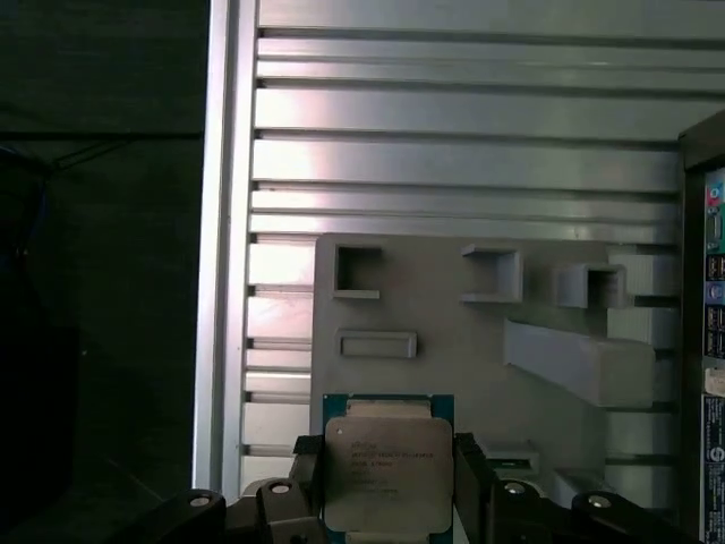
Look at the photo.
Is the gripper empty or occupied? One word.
Occupied
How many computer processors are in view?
Just one
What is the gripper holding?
It is holding a computer processor with a metal lid and a green edge.
Pixel (553, 127) is how far from the camera? Give it in meters.
Pixel (553, 127) sits about 0.342 metres away.
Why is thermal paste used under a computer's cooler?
It fills tiny air gaps so heat passes more easily from the chip to the cooler.
Depth to the spot @ (453, 329), please. Give it in meters.
About 0.331 metres.
